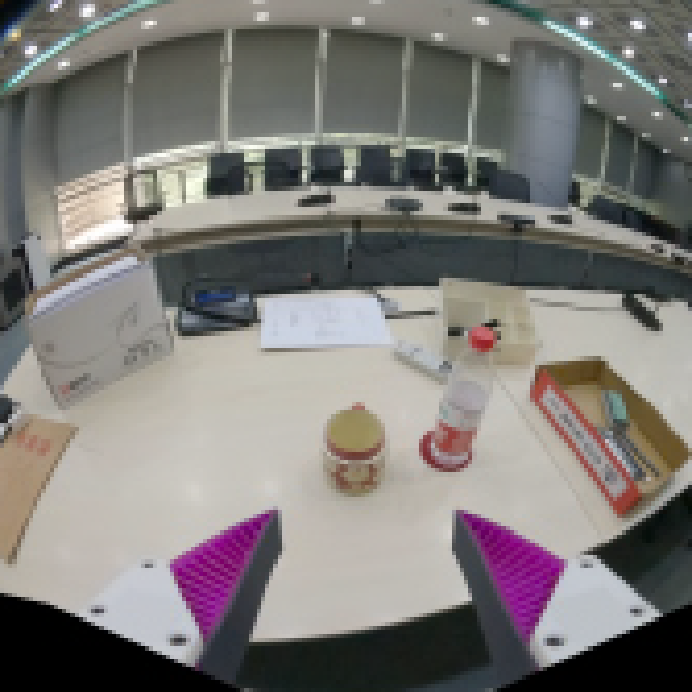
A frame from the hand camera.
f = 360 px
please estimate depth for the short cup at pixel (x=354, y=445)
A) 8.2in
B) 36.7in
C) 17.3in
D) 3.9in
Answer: C
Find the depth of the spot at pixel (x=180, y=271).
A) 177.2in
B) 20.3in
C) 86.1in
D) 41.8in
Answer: C
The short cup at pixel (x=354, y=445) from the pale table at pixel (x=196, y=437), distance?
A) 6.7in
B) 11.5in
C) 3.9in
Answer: B
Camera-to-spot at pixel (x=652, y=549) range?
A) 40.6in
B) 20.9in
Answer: A
